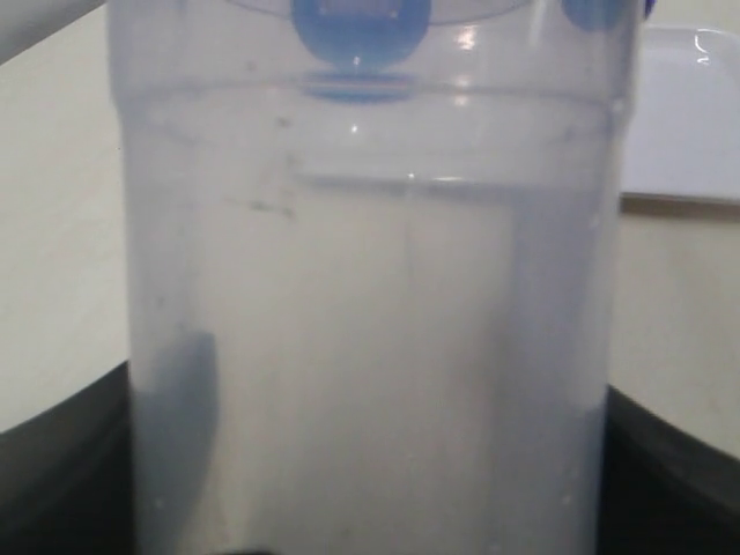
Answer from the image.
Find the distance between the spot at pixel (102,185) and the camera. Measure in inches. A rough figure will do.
11 inches

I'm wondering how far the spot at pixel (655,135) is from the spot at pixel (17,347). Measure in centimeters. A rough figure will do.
30 centimeters

